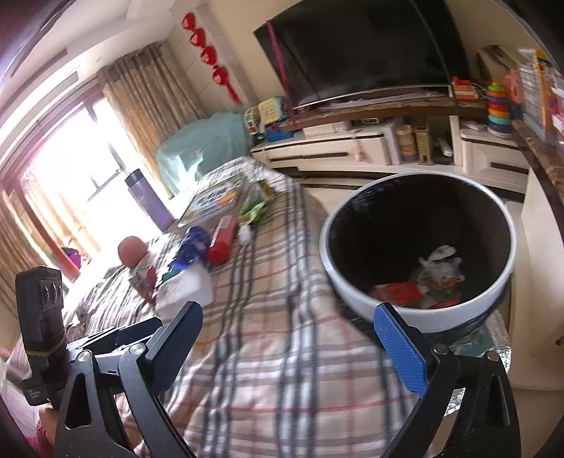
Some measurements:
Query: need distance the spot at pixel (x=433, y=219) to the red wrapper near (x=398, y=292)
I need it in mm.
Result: 116 millimetres
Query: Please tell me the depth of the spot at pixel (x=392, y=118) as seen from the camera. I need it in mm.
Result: 954 millimetres
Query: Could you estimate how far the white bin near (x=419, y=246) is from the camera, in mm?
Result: 265 millimetres
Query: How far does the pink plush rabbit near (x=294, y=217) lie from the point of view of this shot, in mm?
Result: No pink plush rabbit in view, so I can't say.
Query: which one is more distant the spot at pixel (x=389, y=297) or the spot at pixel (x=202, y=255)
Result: the spot at pixel (x=202, y=255)
